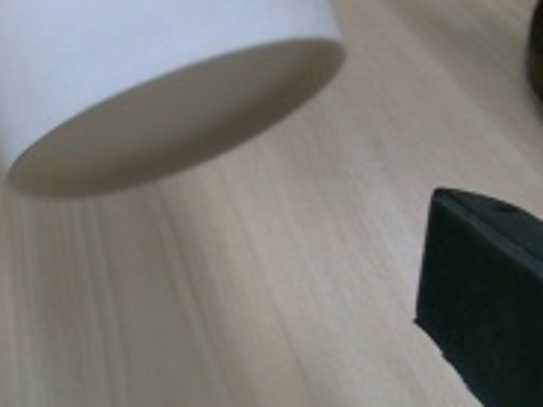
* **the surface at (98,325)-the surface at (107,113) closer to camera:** The surface at (107,113).
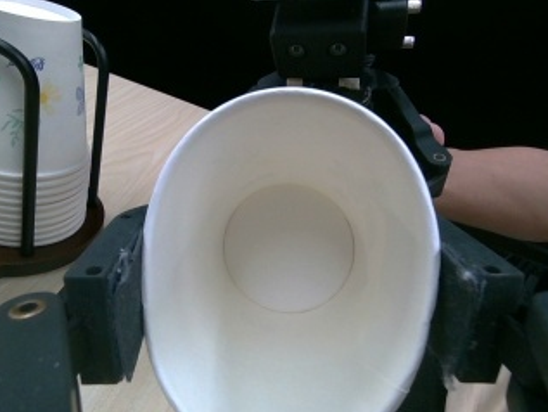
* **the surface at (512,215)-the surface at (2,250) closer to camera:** The surface at (2,250).
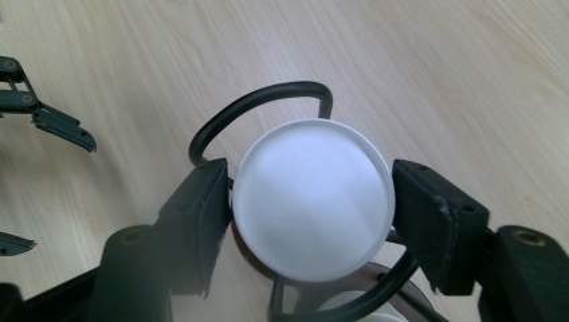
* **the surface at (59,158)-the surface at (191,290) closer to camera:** The surface at (191,290).
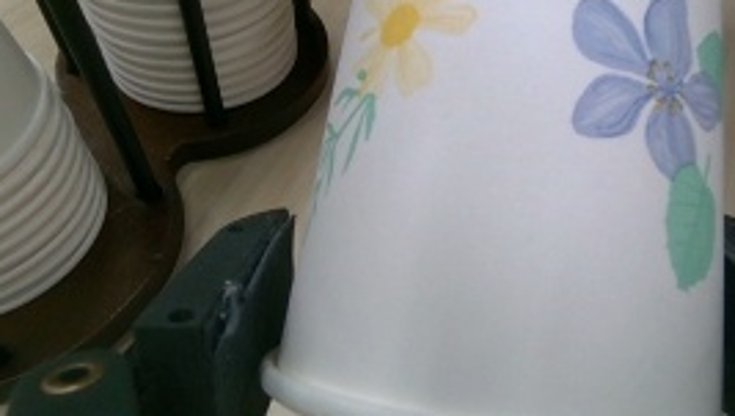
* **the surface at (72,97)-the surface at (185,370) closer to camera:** The surface at (185,370).
